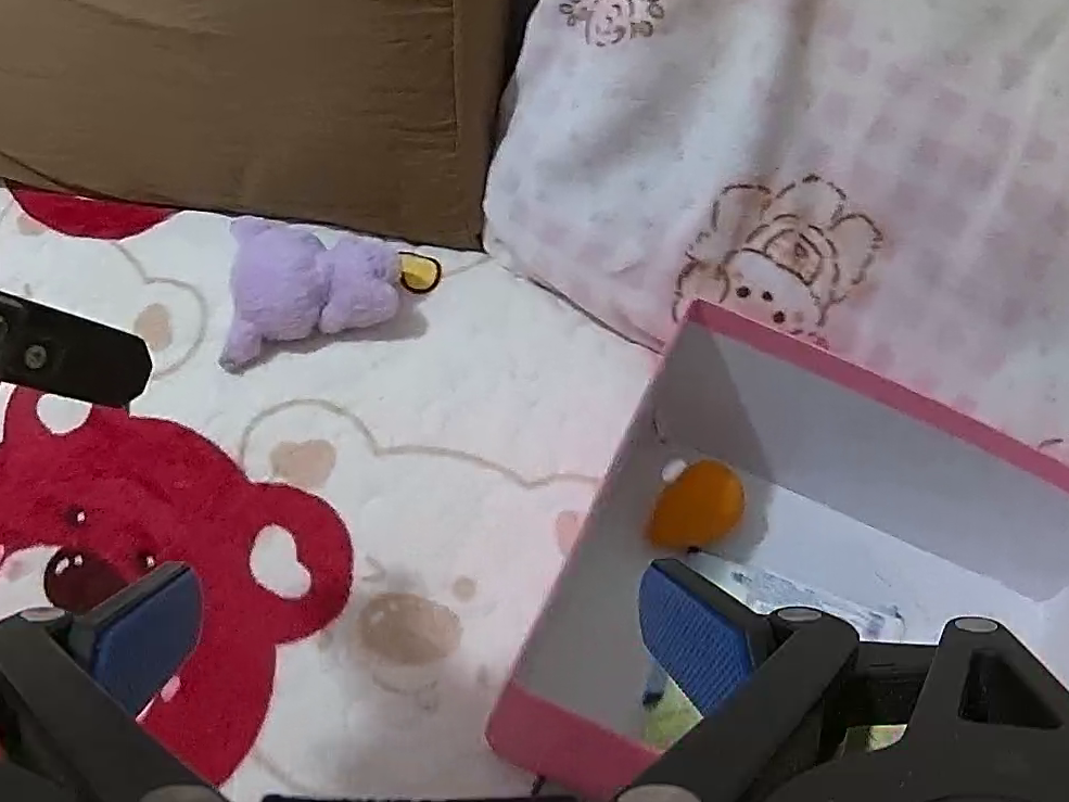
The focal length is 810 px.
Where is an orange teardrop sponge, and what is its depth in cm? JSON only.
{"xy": [696, 508], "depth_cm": 37.2}
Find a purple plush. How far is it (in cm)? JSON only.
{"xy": [292, 288], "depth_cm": 45.1}
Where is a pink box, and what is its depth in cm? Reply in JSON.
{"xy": [883, 498], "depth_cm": 37.4}
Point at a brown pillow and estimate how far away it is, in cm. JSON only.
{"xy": [298, 56], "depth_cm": 45.1}
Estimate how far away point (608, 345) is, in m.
0.47
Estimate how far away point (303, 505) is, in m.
0.41
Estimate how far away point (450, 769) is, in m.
0.33
